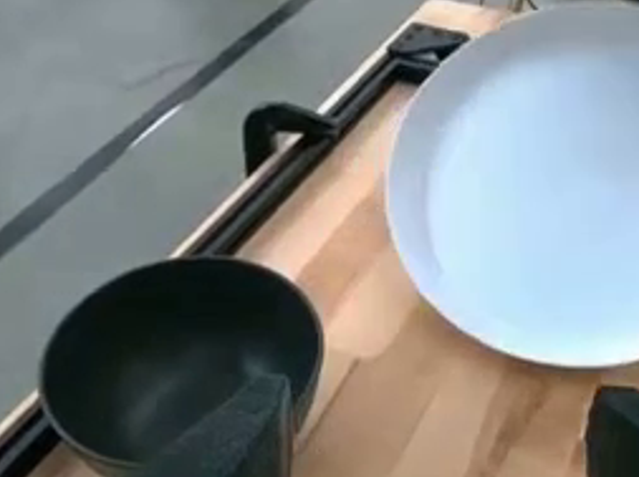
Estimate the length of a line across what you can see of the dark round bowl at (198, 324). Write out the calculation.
Physical size: about 15.1 cm
Edge pixels: (41, 396), (319, 321)
Size in pixels = sqrt((319 - 41)^2 + (396 - 321)^2) = 288 px
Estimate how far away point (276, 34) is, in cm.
261.7
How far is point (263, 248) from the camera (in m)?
0.604
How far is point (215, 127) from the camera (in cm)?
223.4
